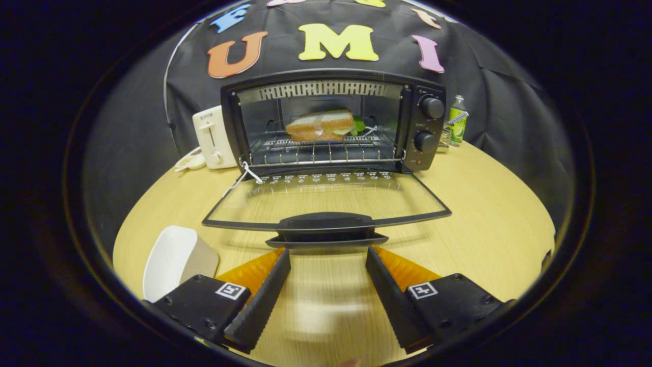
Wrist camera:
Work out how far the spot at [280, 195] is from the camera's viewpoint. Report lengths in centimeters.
About 24.4 centimeters from the camera.
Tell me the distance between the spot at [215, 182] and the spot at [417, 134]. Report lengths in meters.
It's about 0.386 meters.
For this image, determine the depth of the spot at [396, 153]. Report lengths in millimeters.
The camera is 241 millimeters from the spot at [396, 153].
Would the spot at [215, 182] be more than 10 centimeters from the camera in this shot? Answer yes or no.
yes
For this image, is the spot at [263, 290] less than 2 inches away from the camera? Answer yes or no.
no
